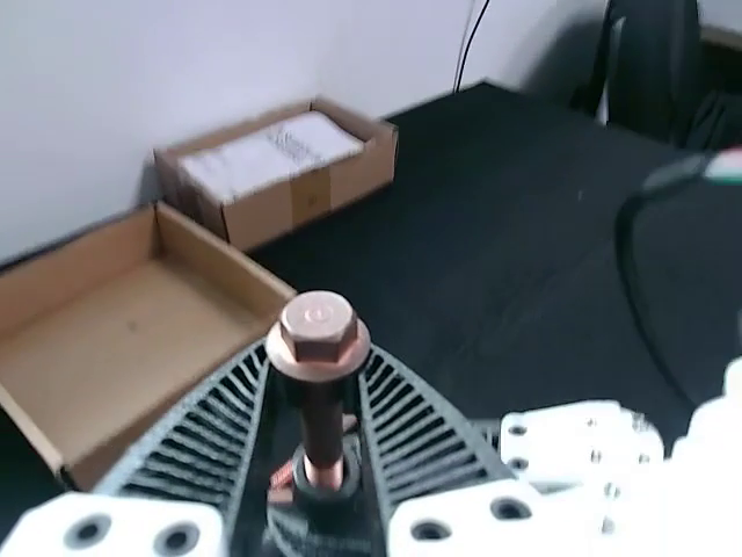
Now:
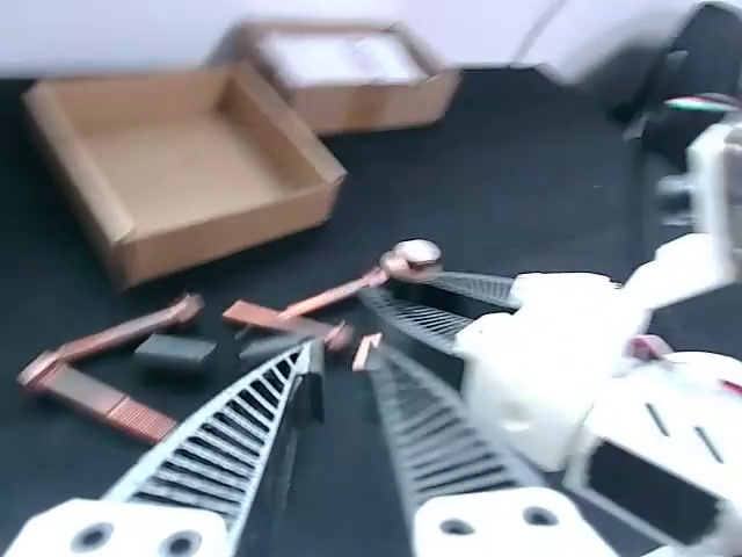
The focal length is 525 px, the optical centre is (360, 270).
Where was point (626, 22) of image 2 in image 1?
[553, 8]
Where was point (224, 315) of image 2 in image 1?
hidden
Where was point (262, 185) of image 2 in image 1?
[218, 327]
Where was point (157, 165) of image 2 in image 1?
[94, 348]
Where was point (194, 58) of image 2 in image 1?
[119, 205]
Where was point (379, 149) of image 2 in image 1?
[339, 232]
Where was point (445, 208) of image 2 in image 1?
[428, 274]
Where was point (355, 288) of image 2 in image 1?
hidden
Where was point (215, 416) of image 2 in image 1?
on the gripper
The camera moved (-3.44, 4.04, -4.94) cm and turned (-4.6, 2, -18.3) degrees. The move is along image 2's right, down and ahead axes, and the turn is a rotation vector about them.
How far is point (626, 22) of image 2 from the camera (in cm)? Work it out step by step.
In image 1: (553, 8)
Lens distortion: small
Corrected for the turn = (553, 8) rotated by (4.6, -2, 18.3) degrees = (620, 33)
Disparity in y = 33 - 22 = 11 px
Pixels from centre = 33 - 270 = -237 px
Depth = (focal length · move down - pixels from centre · move ahead) / disparity = (525 · 4.04 - (-237) · (-4.94)) / 11 = (2121 - 1170.78) / 11 = 950.22 / 11 = 86.4 cm
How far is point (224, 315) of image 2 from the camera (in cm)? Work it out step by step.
In image 1: hidden, so can't triangulate
Estimated depth ≈ 30.3 cm
